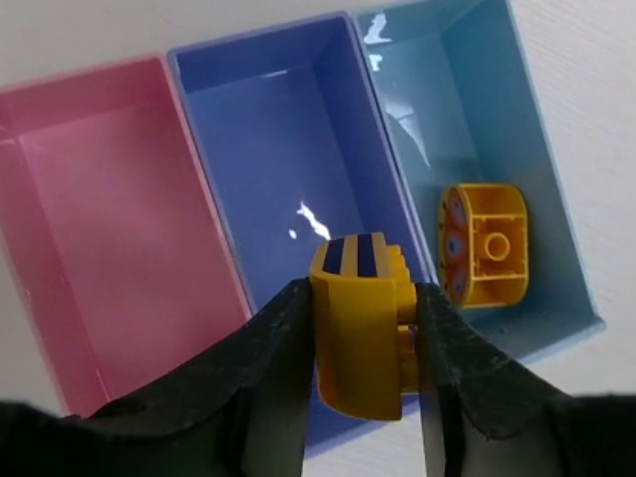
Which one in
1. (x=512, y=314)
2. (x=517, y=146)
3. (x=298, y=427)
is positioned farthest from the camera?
(x=512, y=314)

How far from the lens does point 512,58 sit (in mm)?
264

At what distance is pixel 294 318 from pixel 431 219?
0.216m

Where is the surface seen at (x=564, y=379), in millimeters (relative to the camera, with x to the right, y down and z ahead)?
(147, 84, 342)

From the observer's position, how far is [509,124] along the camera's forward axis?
0.284m

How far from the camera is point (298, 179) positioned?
1.009 feet

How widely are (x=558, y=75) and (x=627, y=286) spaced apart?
0.136 m

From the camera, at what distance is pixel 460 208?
28.8 cm

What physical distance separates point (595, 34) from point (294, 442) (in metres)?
0.333

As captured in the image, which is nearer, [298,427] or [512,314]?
[298,427]

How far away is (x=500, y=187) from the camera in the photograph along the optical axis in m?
0.298

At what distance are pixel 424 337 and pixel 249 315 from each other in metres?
0.136

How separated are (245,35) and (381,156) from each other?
0.237 ft

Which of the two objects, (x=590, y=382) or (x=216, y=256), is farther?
(x=590, y=382)

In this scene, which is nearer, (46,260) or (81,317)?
(46,260)

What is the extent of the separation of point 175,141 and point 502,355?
234 millimetres

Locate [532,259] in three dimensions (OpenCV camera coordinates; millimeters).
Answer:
(111, 11, 298)

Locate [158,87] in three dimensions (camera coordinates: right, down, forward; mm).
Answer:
(-69, -66, 270)

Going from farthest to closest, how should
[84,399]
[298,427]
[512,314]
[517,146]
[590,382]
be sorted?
[590,382], [512,314], [517,146], [84,399], [298,427]

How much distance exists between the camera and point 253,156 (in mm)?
303

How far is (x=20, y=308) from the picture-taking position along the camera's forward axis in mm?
287

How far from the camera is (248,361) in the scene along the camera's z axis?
96mm

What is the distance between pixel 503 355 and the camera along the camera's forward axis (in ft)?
0.306
